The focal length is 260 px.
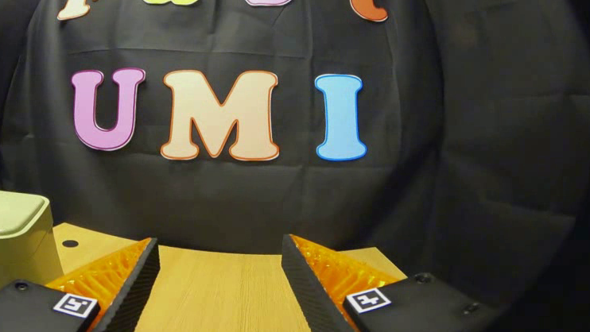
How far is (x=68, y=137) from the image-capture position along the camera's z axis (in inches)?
23.90

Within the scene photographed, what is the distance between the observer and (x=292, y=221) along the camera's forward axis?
78.4 cm

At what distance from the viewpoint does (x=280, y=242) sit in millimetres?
789

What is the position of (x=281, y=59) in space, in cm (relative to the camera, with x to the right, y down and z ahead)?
(-2.6, -36.4, 73.7)

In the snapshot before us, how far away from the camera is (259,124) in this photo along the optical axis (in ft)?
2.397

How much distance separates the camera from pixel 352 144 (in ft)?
2.603

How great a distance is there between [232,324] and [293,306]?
156mm

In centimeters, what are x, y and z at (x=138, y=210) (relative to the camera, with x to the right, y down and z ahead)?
(-47.2, 16.8, 69.8)

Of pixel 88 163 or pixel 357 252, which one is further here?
pixel 357 252

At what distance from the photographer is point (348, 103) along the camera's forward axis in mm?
781

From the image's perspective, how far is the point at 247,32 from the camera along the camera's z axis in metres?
0.718

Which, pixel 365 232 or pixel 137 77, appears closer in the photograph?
pixel 137 77

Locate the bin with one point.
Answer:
(1, 238)

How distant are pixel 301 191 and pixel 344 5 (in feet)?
2.492

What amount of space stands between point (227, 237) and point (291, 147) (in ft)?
1.198

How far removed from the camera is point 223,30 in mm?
703

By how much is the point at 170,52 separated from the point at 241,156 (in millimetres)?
429
